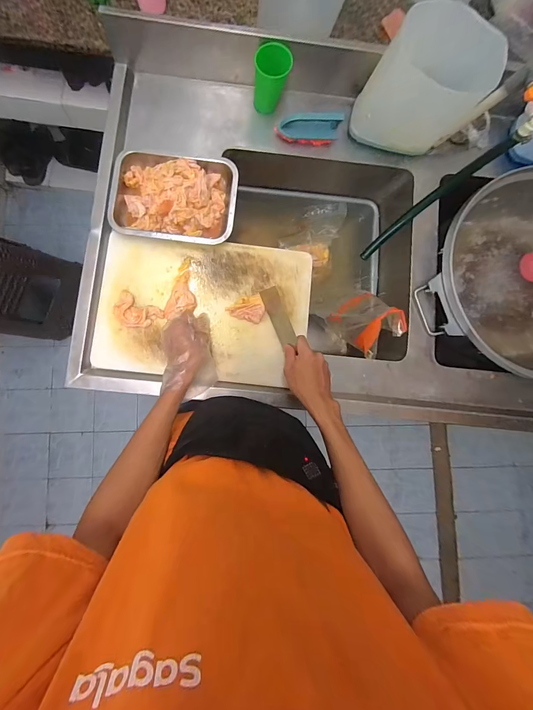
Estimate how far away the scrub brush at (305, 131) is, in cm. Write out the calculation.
Opposite edges: (275, 128), (339, 128)
Physical span across the view ~ 14.1 cm
Apparent span = 339 - 275 = 64 px
Focal length ~ 310 px
Distance = focal length * physical span / apparent span = 310 * 14.1 / 64 = 68.3 cm
